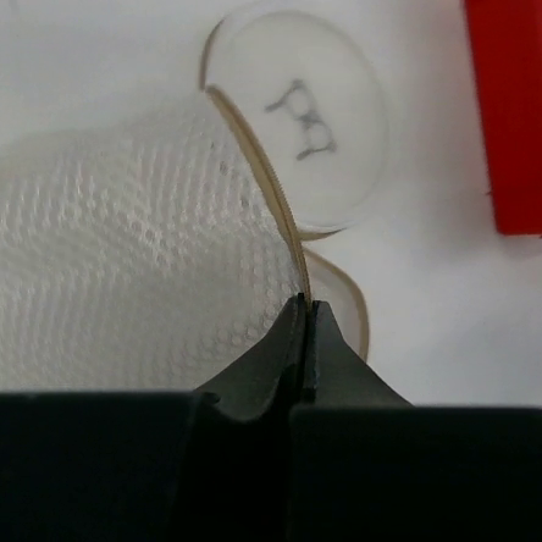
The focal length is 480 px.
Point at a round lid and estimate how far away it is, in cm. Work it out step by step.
Pixel: (296, 75)
Opposite edges: (244, 9), (369, 199)
Span in pixels = sqrt((369 - 244)**2 + (199 - 9)**2) = 227 px
Actual span ~ 15.6 cm
Depth = focal length * actual span / span in pixels = 480 * 15.6 / 227 = 33.0 cm
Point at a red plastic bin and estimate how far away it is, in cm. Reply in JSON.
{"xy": [531, 5], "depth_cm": 37.6}
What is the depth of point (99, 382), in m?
0.216
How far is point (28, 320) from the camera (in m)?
0.215
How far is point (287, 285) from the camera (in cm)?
18.4
